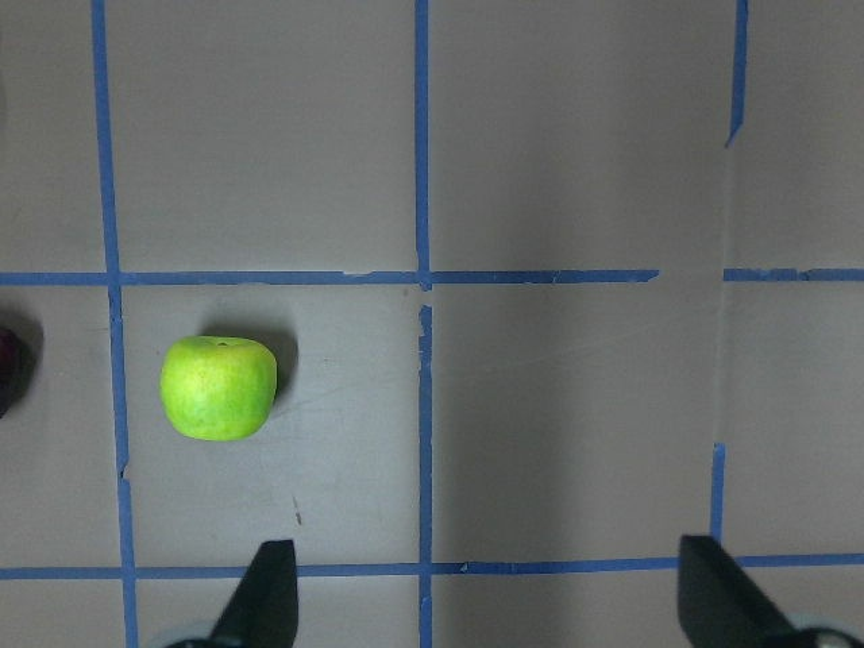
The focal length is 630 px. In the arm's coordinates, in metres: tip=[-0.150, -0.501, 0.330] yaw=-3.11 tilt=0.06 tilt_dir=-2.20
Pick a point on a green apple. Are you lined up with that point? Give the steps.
Green apple: at (219, 389)
Spot straight below the gripper: (438, 372)
Gap right in the image ~ -0.151 m
Gap up in the image ~ 0.003 m
Image right, in the arm's axes = (cos(yaw), sin(yaw)) = (cos(-3.11), sin(-3.11)) = (-1.000, -0.032)
Image up, in the arm's axes = (-sin(yaw), cos(yaw)) = (0.032, -1.000)
Move = gap right * image right + gap up * image up = -0.151 * (-1.000, -0.032) + 0.003 * (0.032, -1.000) = (0.151, 0.002) m
New position = tip + move = (-0.150, -0.501) + (0.151, 0.002) = (0.001, -0.499) m
Length of the move = sqrt(0.151**2 + 0.002**2) = 0.151 m
Lined up (within 0.02 m)? 0.151 >= 0.02, so no
